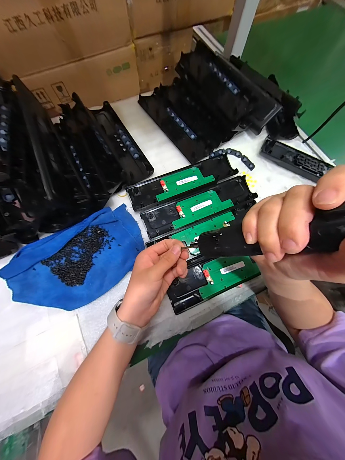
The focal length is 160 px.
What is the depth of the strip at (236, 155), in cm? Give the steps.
Edges: (211, 153), (255, 166)
True size ≈ 11.0 cm
Apparent size = √((255 - 211)² + (166 - 153)²) = 46 px
Depth = focal length × true size / apparent size = 160 × 11.0 / 46 = 38.3 cm
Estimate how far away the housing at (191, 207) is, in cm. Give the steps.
Edges: (145, 227), (248, 186)
True size ≈ 23.2 cm
Apparent size = √((248 - 145)² + (227 - 186)²) = 111 px
Depth = focal length × true size / apparent size = 160 × 23.2 / 111 = 33.4 cm
